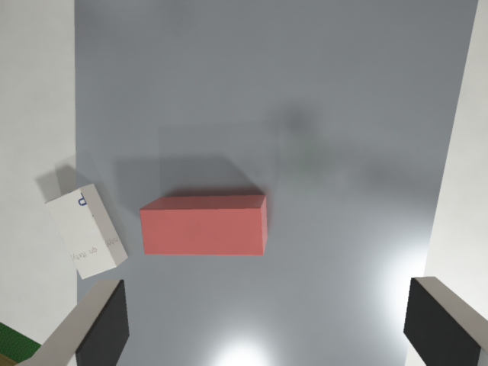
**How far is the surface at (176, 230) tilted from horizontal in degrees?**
0°

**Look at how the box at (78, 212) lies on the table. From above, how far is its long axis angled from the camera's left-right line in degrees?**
67°

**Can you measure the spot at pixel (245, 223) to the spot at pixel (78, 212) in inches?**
6 inches

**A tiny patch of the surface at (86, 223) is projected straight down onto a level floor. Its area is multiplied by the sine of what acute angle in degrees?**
90°

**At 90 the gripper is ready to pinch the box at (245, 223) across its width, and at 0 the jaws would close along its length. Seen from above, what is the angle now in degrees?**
3°

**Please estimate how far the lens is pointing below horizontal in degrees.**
77°

